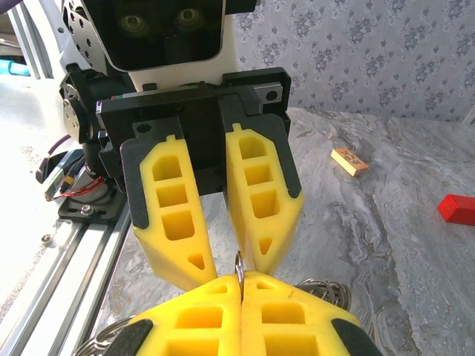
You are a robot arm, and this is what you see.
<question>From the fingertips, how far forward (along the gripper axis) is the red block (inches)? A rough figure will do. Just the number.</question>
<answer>11</answer>
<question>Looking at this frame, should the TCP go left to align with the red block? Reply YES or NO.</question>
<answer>NO</answer>
